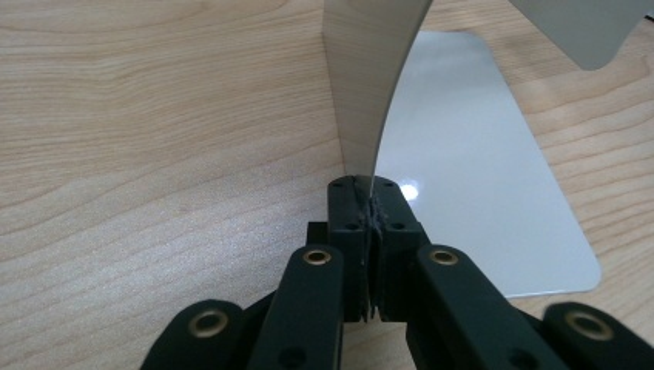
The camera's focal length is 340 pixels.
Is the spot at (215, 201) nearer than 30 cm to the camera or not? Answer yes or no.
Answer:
yes
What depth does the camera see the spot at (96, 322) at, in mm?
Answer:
around 90 mm
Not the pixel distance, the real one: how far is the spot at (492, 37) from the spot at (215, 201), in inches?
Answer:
around 6.7 in
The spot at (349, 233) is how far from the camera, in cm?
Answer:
around 7.6 cm
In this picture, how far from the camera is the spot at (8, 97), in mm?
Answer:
around 125 mm
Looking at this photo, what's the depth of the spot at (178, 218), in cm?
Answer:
around 10.8 cm
